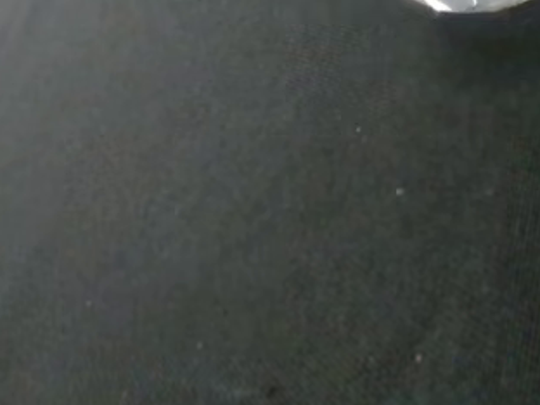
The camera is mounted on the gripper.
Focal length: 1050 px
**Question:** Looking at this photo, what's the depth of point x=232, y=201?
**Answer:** 18.5 cm

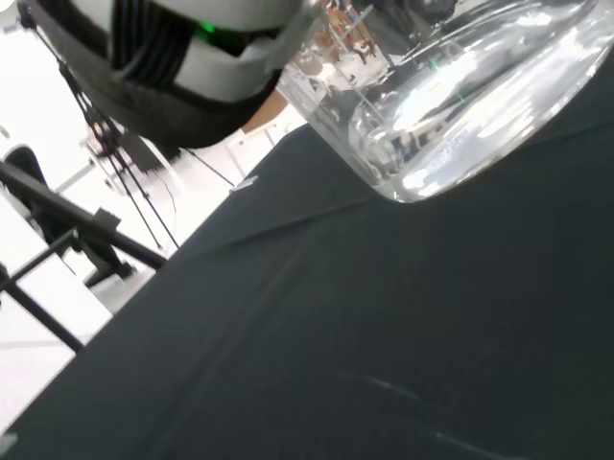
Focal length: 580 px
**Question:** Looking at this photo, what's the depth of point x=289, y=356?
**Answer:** 37.3 cm

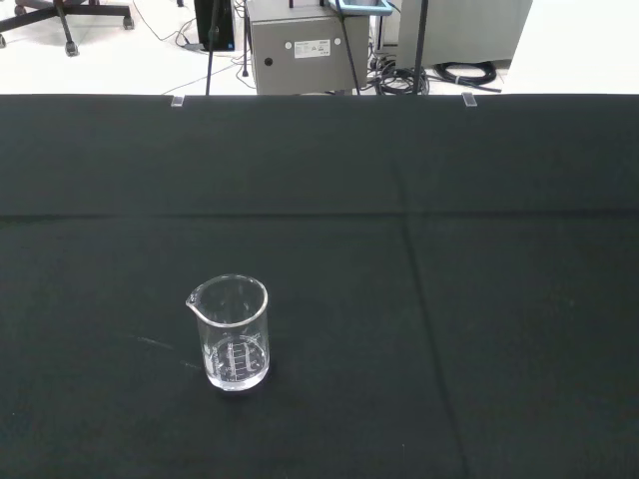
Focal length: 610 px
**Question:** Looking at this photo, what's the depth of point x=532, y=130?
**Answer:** 98.5 cm

